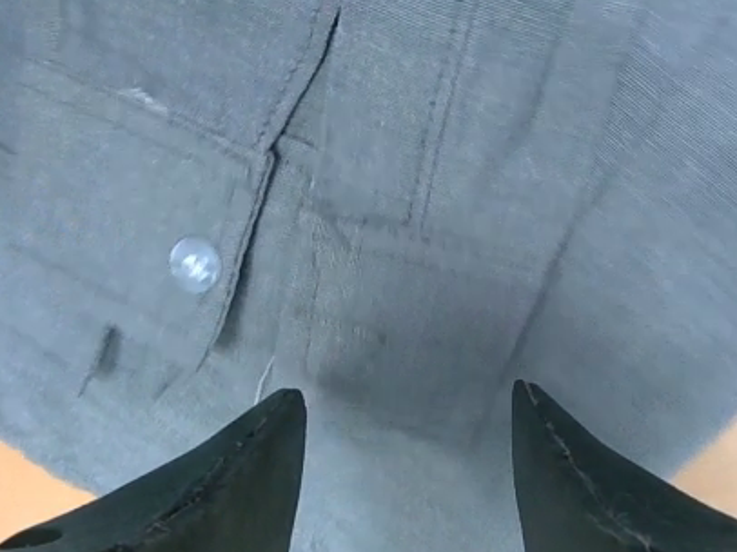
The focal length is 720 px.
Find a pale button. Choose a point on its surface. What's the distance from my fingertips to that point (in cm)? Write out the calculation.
Where the fingertips would meet: pixel (406, 403), depth ~ 14.9 cm
Pale button: pixel (193, 260), depth ~ 15.5 cm
Forward = object depth - fingertip depth = 15.5 - 14.9 = 0.6 cm
Right of the fingertips ~ -4.6 cm
Down from the fingertips ~ -3.0 cm
Straight-line distance = sqrt(forward**2 + right**2 + down**2) = sqrt(0.6**2 + (-4.6)**2 + (-3.0)**2) = 5.5 cm
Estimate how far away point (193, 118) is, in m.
0.143
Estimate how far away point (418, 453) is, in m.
0.164
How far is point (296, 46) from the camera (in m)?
0.131
